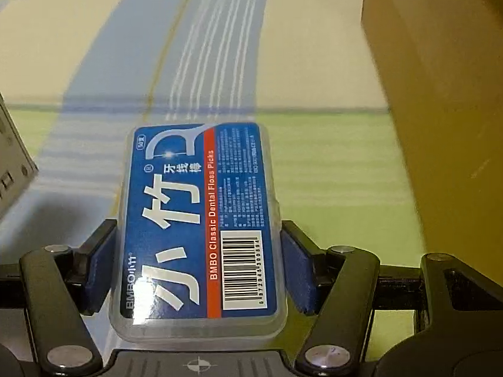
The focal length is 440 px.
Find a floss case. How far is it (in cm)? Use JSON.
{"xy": [200, 224], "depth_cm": 12.8}
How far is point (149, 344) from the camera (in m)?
0.110
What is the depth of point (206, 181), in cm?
13.7
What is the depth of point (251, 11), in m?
0.391
